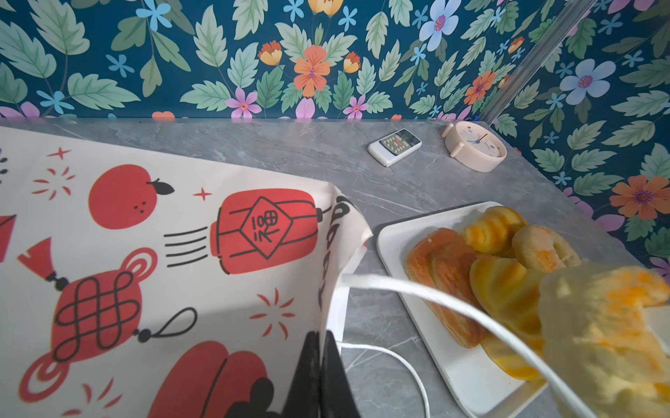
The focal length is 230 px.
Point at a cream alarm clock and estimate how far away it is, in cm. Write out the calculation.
Location: (475, 147)
Opposite edges: (446, 127), (499, 163)
Size in pixels = √((499 - 446)² + (163 - 127)²) = 64 px
Real size ≈ 13.3 cm
Distance from the camera = focal length · real size / size in pixels = 230 · 13.3 / 64 = 47.8 cm
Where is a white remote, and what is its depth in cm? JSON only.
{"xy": [396, 145], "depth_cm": 45.9}
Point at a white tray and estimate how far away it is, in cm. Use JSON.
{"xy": [489, 395], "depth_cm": 24.5}
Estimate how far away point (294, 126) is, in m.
0.441
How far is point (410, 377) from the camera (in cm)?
23.9
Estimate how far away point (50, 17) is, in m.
0.271
